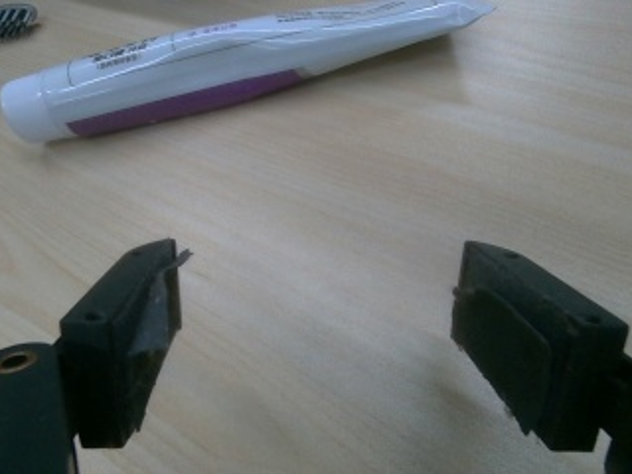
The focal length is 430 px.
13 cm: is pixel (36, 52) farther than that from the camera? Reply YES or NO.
YES
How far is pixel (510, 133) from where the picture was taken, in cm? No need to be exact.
16 cm
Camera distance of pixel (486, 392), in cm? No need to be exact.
12 cm
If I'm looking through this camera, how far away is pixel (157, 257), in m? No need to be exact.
0.08 m
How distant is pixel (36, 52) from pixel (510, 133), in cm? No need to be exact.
25 cm
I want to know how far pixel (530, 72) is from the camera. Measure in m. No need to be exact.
0.18 m
